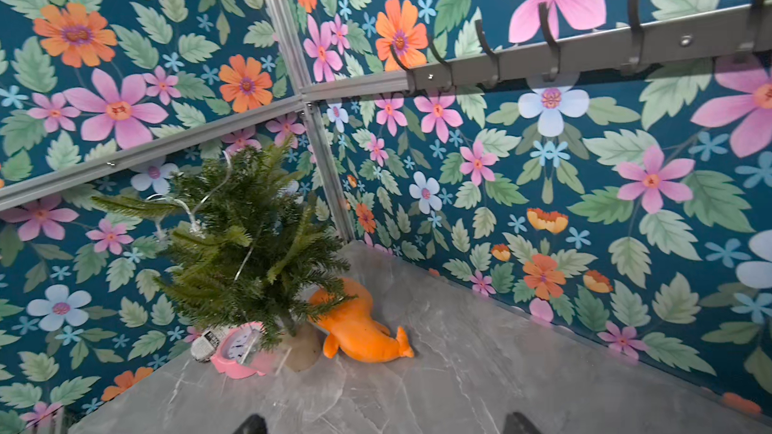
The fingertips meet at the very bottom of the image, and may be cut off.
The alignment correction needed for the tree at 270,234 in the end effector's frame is 160 millimeters to the left and 108 millimeters down.
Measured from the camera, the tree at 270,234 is 478 millimeters away.
